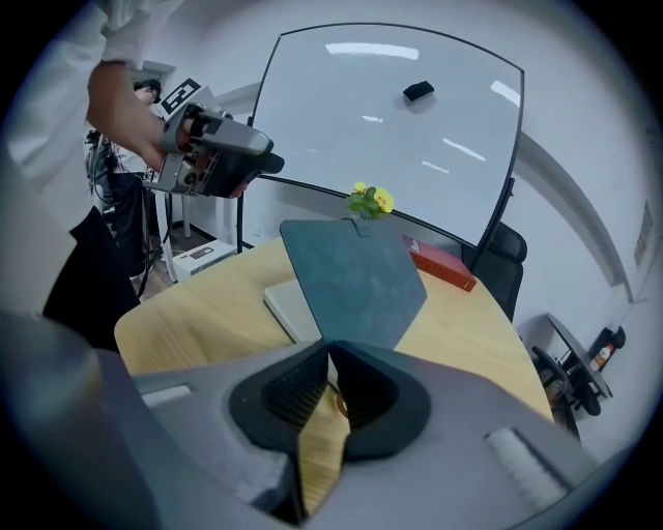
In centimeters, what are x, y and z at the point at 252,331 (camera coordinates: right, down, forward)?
(-8.0, 7.0, 14.4)

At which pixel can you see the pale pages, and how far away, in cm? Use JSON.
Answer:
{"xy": [293, 304], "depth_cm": 17.1}

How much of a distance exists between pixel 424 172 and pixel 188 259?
1.467m

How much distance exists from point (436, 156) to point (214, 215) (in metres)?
1.890

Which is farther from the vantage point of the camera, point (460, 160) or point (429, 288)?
point (460, 160)

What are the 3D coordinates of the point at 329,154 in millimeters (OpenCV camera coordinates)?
(-2, -451, 569)

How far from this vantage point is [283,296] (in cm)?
17.8

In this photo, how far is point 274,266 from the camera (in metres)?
0.250

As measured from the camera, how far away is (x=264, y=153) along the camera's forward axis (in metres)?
0.132

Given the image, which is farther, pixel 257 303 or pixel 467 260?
pixel 467 260

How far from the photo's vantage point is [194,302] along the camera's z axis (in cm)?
15.0

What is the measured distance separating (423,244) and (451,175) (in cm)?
29.7

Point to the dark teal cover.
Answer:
[352,274]

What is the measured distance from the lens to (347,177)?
58.4 cm

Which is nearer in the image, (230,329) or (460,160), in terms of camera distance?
(230,329)

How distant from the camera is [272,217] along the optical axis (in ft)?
3.685

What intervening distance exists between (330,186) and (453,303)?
59.4cm

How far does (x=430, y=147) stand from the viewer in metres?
0.432

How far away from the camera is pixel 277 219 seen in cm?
111.7
